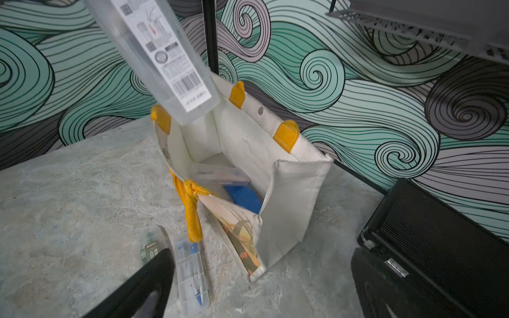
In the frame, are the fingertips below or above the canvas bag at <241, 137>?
below
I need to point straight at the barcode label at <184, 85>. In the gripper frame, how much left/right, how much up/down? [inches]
left by 2.4 inches, up by 2.9 inches
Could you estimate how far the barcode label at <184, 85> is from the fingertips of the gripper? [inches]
5.1 inches
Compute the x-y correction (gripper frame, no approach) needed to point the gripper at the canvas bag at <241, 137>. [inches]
left by 1.4 inches, down by 1.3 inches
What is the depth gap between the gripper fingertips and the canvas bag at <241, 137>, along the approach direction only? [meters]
0.262 meters
